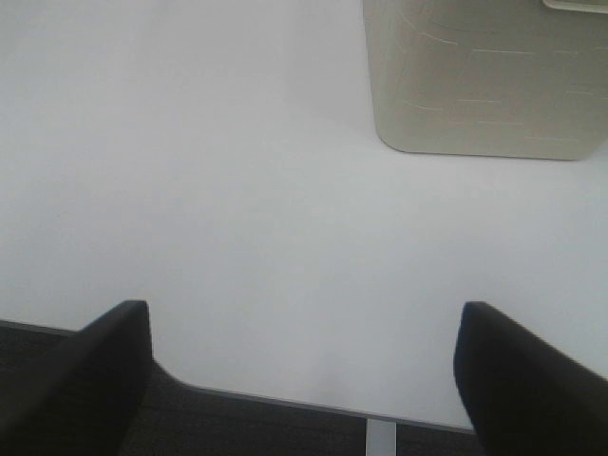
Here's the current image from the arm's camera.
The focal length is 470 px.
* **the spot at 51,434 / the spot at 129,365 distance (meters):** 0.030
* **viewer distance to the spot at 383,293 (meters):** 0.377
* **camera proximity the spot at 134,16 vs the spot at 227,162:** spot at 227,162
* **the spot at 129,365 distance from lens (meters):** 0.105
